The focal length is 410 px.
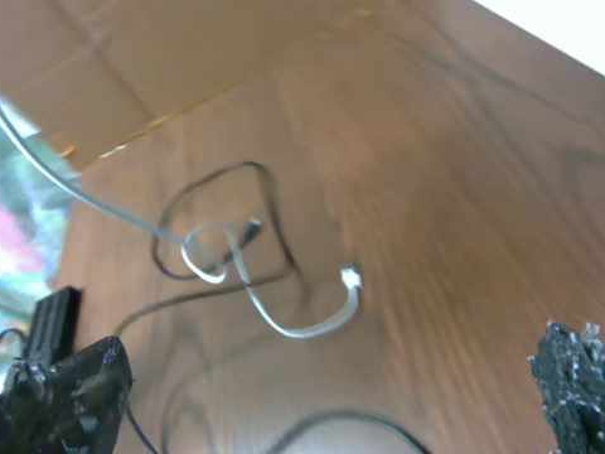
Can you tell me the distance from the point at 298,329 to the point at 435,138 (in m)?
0.287

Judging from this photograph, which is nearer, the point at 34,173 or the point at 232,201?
the point at 232,201

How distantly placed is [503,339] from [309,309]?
0.188m

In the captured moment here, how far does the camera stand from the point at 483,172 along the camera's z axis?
441mm

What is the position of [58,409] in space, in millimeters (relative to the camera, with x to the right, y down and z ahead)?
(-43, 32, 74)

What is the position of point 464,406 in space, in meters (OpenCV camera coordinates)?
(0.128, 0.142, 0.316)

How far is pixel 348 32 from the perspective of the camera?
2.484 feet

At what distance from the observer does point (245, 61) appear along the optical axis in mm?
790

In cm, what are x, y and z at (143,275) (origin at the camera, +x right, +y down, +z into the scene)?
(-22.1, 6.8, 58.0)

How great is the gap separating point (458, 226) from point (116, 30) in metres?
0.658

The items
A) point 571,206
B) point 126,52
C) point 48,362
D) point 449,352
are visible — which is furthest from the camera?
point 126,52

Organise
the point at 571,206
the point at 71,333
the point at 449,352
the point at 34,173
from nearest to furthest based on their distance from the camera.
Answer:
the point at 449,352
the point at 571,206
the point at 71,333
the point at 34,173

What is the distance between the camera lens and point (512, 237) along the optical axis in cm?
38.2

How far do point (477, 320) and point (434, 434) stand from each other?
101 mm

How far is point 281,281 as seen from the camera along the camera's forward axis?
0.469m

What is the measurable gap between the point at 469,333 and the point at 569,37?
396 millimetres

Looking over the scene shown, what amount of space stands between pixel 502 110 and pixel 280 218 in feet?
0.996

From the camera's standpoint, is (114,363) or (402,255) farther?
(402,255)

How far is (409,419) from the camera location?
327 millimetres

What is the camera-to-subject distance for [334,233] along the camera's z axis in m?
0.477

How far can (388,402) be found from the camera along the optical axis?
1.122ft

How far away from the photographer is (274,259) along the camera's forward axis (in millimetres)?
494

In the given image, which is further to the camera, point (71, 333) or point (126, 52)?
point (126, 52)
